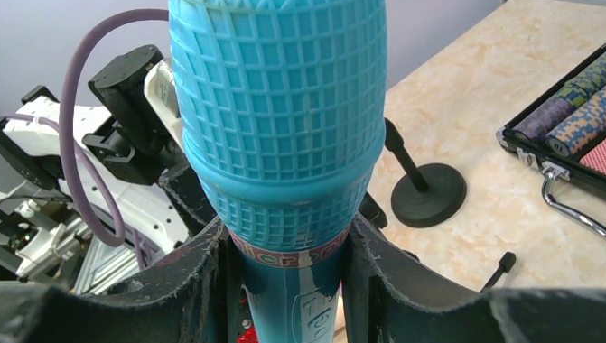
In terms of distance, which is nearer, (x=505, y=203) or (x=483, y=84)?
(x=505, y=203)

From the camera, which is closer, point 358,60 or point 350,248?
point 358,60

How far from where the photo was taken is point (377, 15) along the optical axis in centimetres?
6.8

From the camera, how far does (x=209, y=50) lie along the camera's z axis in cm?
6.3

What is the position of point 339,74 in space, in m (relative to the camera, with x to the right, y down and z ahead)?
(0.006, -0.017, 0.067)

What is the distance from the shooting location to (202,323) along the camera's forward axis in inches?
2.99

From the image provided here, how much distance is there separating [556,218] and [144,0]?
73.1cm

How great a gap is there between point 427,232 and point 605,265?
0.648ft

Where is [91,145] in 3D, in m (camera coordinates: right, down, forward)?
(-0.207, -0.025, 0.380)

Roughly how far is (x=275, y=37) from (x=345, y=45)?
0.012 metres

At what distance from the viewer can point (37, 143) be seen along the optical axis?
1.525 feet

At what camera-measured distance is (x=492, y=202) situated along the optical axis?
50.1 centimetres

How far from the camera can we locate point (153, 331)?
0.168ft

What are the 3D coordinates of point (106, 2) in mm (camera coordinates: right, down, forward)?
(-354, -305, 688)

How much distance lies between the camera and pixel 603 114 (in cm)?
44.2

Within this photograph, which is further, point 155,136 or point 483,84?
point 483,84

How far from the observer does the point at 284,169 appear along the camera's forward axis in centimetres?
7.6

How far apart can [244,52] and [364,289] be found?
0.054 metres

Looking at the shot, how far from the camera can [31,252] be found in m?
1.326

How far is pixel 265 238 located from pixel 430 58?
0.826 metres

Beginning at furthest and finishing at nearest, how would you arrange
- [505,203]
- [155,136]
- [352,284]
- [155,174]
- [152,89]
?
[505,203] → [155,174] → [155,136] → [152,89] → [352,284]

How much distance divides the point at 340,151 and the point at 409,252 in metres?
0.480

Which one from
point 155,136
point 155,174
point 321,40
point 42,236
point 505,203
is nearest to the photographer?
point 321,40
